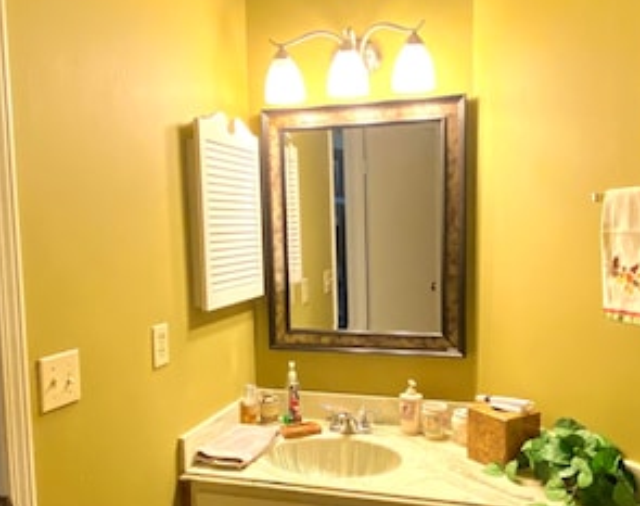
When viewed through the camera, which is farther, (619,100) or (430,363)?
(430,363)

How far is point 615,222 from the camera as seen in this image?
49.7 inches

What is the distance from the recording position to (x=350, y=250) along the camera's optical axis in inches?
74.9

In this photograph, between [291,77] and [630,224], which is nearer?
[630,224]

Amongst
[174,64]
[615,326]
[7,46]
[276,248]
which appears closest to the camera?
[7,46]

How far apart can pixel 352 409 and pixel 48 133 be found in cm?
126

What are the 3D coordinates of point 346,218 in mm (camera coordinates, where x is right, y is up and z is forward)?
(112, 119, 1904)

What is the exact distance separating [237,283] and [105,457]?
0.66 m

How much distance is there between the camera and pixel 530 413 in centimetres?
150

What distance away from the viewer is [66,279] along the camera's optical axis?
1.26 metres

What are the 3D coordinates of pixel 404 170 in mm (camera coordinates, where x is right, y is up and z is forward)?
(306, 278, 1811)

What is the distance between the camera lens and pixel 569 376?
145cm

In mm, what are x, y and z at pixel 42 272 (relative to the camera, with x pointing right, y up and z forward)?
(-560, -45, 1199)

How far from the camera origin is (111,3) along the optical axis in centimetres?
141

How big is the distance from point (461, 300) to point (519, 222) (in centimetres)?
33

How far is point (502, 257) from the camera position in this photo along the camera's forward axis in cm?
164

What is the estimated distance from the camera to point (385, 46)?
1838 mm

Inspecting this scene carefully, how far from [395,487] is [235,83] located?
4.69 ft

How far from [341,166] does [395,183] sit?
21 cm

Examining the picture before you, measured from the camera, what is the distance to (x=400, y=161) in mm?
1816

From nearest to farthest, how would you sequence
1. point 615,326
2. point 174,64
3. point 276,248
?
point 615,326 < point 174,64 < point 276,248

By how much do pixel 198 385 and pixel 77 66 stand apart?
0.96m

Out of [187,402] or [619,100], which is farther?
[187,402]
